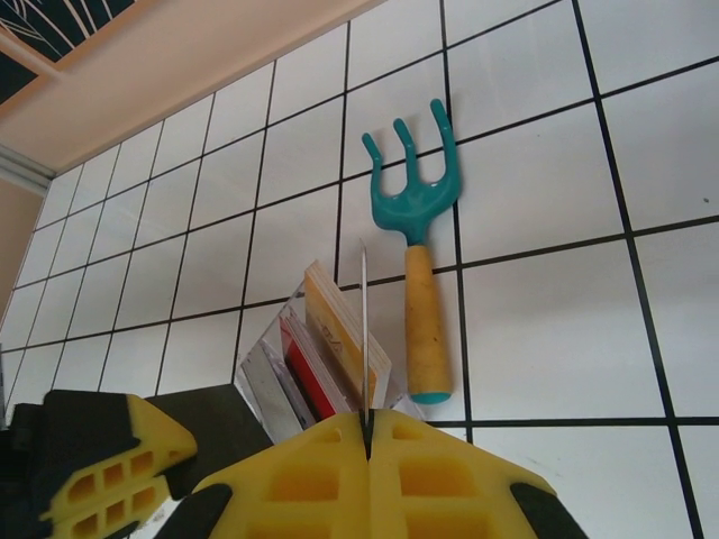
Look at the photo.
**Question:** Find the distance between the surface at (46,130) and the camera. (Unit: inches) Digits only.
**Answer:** 27.5

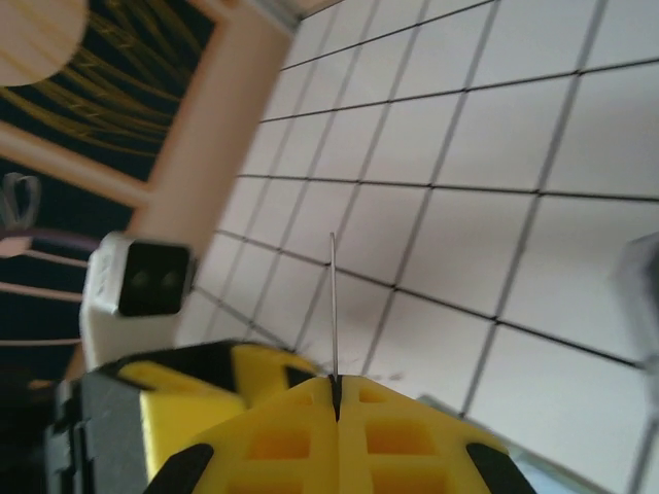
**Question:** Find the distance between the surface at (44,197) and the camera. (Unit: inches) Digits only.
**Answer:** 23.2

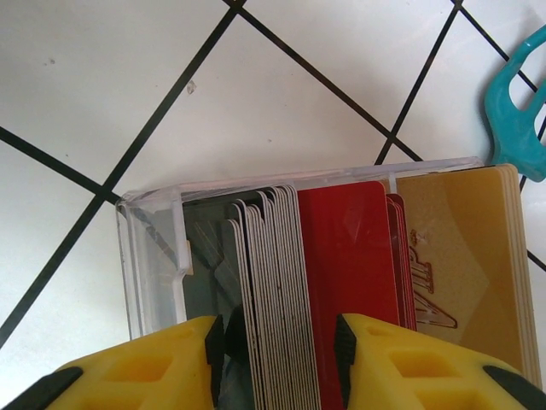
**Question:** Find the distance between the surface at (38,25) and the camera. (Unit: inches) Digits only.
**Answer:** 4.8

